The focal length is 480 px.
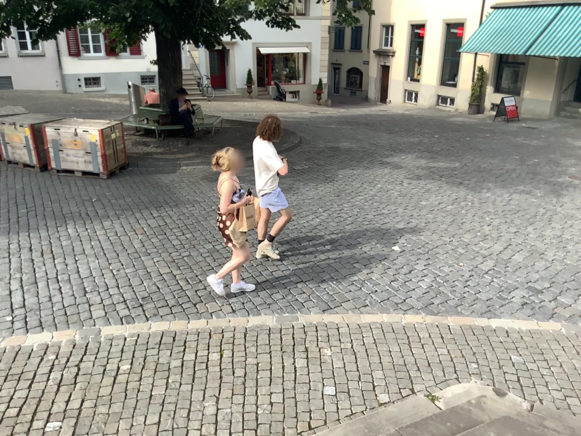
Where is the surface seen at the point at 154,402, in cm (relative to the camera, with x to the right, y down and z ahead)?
(-102, 143, 373)

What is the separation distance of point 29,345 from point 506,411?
13.3ft

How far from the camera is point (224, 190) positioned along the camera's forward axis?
4.99m

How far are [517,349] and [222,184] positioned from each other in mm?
3289

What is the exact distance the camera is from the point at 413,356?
4.40 metres

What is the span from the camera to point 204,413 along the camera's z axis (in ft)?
11.9

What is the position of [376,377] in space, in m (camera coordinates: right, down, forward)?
(0.77, 1.34, 4.05)

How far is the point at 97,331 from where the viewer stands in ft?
15.4

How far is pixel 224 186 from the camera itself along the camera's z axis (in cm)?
497

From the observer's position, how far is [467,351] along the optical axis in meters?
4.49

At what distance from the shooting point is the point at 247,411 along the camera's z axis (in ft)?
12.0

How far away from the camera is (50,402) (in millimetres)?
3684

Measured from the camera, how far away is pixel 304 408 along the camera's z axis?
12.0 feet

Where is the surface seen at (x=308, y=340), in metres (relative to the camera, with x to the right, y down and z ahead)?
(0.22, 1.16, 4.54)

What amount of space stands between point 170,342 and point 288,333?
1122mm
